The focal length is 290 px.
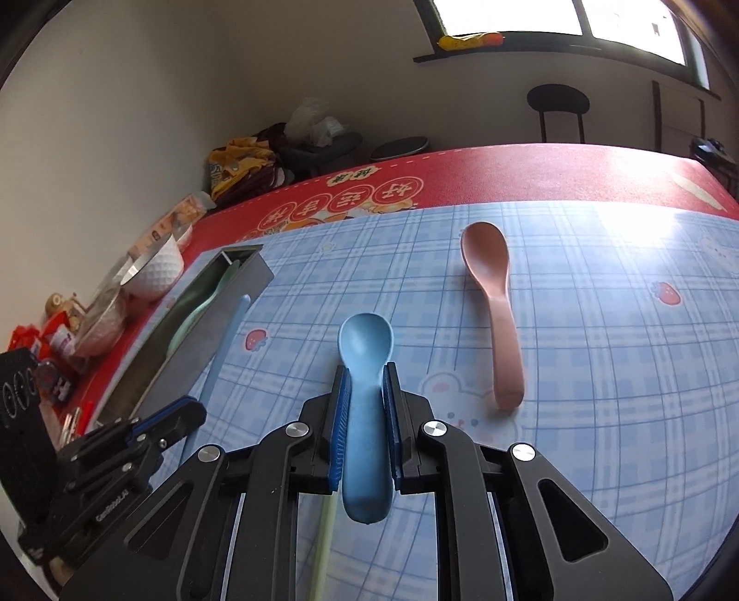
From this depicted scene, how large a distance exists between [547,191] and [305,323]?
0.945ft

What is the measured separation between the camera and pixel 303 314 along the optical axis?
0.25 metres

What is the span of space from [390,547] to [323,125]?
1102 millimetres

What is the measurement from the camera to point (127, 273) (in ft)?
1.43

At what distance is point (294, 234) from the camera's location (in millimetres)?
371

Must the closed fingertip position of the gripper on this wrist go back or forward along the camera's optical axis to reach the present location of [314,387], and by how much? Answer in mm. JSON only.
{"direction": "forward", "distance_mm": 59}

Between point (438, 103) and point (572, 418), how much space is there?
1146mm

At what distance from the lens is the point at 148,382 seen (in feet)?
0.84

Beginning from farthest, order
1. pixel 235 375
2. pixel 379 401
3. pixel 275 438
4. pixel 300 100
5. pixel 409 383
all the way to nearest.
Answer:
pixel 300 100 → pixel 235 375 → pixel 409 383 → pixel 379 401 → pixel 275 438

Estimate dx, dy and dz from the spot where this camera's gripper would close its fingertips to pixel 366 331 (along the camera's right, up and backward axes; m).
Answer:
(0.000, 0.024, -0.017)

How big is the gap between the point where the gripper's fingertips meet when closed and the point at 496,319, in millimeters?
82

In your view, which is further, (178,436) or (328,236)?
(328,236)

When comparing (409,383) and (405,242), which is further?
(405,242)

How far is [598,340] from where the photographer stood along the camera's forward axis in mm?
131

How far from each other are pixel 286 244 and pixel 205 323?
162 millimetres

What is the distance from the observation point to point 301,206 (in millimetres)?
443

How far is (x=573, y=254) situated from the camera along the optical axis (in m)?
0.18

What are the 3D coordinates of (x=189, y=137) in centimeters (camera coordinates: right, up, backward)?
(-65.9, 63.5, -78.2)

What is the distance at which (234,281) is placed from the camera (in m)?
0.26

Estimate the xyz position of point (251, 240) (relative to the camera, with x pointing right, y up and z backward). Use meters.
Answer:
(-0.178, 0.105, -0.419)

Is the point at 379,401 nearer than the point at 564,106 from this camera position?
Yes

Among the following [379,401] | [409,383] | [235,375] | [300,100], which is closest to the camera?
[379,401]

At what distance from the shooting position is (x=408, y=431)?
8.2 centimetres

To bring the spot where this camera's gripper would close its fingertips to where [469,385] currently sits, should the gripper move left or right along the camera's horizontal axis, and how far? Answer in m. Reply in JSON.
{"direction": "right", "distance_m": 0.058}

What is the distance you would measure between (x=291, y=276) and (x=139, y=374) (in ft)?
0.71

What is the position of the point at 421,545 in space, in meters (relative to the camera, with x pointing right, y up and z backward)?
(0.027, -0.113, -0.098)

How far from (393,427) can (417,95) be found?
1177mm
